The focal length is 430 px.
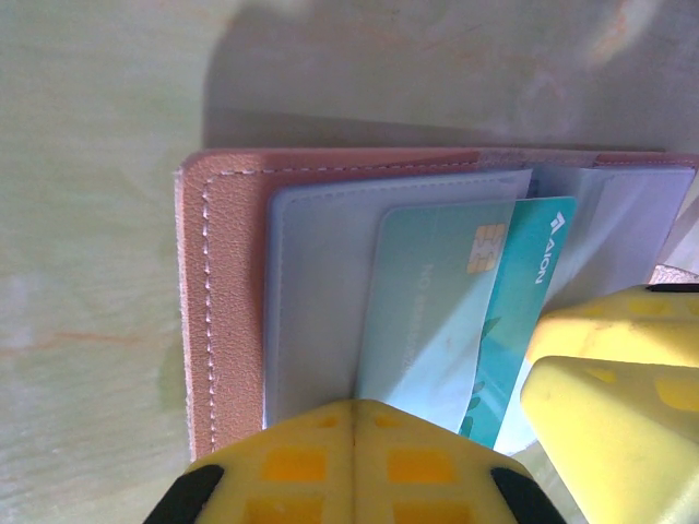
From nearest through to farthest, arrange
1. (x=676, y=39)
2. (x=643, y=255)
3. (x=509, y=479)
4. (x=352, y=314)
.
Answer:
1. (x=509, y=479)
2. (x=352, y=314)
3. (x=676, y=39)
4. (x=643, y=255)

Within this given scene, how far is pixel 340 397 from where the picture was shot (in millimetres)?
90

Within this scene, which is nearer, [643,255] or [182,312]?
[182,312]

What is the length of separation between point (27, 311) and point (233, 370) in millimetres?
32

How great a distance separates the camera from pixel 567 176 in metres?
0.105

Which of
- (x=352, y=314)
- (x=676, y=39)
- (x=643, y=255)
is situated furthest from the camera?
(x=643, y=255)

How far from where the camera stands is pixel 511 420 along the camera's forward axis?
135 mm

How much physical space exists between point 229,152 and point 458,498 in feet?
0.192

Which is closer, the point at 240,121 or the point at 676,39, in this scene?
the point at 240,121

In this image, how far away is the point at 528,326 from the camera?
112 millimetres

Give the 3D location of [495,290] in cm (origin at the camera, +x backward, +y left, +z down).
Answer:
(-10.0, -3.4, 0.7)

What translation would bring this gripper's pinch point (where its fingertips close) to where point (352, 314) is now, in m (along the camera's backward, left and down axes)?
(0.013, 0.001, -0.020)

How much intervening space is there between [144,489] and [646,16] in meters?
0.154

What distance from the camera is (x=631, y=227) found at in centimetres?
12.7

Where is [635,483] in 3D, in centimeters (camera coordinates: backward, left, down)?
(-7.7, -5.2, 4.0)

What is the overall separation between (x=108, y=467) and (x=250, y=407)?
1.07 inches

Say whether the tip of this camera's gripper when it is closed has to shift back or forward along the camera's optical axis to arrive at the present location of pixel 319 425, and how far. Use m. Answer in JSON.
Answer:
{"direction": "back", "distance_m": 0.017}

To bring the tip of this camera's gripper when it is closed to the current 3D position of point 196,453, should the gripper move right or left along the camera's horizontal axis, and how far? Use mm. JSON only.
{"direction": "left", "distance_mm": 30}

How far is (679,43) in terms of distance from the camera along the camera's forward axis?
0.115 meters

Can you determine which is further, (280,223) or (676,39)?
(676,39)

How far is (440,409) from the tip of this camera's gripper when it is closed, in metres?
0.027

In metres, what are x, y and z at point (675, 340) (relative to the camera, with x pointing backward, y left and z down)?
(-0.101, -0.078, 0.019)

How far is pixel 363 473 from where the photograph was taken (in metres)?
0.063

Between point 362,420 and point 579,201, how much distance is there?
3.01 inches

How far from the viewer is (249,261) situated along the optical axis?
0.069m

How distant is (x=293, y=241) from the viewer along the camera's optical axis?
0.226 ft

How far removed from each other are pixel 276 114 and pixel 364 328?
0.140 ft
